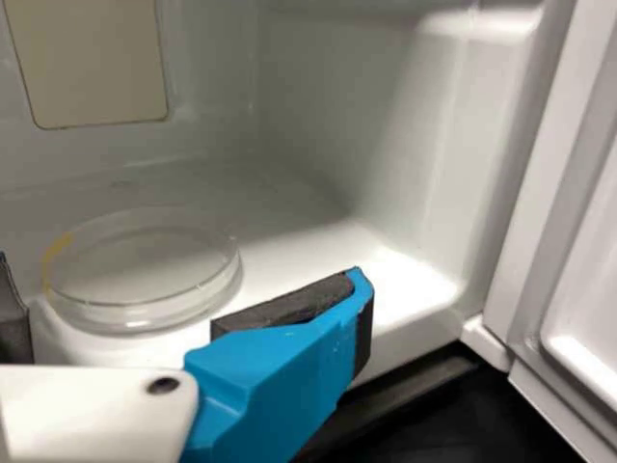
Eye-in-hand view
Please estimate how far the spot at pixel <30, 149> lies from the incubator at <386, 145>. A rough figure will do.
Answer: around 0.28 meters
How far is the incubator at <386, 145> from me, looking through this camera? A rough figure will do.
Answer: around 0.27 meters
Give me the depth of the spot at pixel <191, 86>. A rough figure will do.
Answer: around 0.39 meters
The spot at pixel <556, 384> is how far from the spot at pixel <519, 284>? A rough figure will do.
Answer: around 0.05 meters
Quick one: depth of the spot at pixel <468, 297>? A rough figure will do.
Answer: around 0.24 meters
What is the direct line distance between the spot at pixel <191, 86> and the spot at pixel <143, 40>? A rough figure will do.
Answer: around 0.05 meters
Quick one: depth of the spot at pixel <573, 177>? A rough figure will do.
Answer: around 0.17 meters
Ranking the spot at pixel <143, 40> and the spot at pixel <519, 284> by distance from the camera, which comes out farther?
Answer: the spot at pixel <143, 40>
